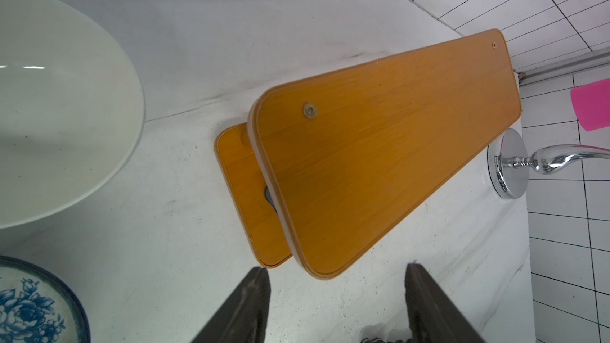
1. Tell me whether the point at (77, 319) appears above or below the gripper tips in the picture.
Below
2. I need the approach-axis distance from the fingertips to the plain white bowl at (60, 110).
About 0.102 meters
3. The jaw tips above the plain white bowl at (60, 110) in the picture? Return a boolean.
False
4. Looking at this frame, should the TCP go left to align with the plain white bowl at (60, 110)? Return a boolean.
True
